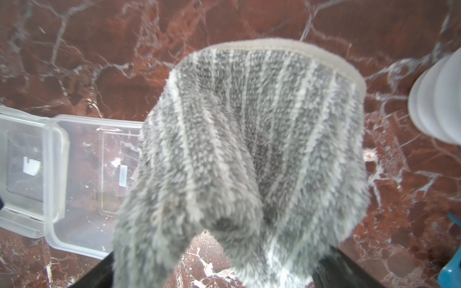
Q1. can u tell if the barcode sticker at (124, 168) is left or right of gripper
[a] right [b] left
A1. b

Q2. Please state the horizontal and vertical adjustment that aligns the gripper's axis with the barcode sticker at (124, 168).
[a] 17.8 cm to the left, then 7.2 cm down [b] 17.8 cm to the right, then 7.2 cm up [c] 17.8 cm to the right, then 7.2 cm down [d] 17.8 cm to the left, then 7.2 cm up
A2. a

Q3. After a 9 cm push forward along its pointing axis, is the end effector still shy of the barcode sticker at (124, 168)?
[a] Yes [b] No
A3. a

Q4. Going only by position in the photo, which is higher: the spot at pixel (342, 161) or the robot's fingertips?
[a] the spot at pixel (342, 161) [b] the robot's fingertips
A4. a

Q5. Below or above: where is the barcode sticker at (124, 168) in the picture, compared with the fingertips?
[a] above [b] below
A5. a

